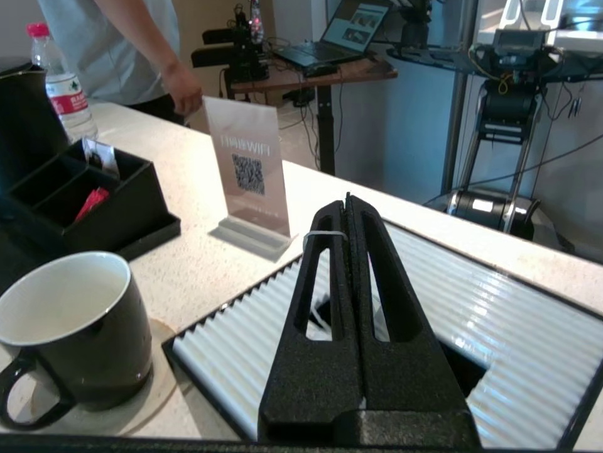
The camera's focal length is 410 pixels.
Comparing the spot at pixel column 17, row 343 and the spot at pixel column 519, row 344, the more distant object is the spot at pixel column 17, row 343.
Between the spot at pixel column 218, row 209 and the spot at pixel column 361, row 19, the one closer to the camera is the spot at pixel column 218, row 209.
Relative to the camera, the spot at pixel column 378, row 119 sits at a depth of 1.69 m.
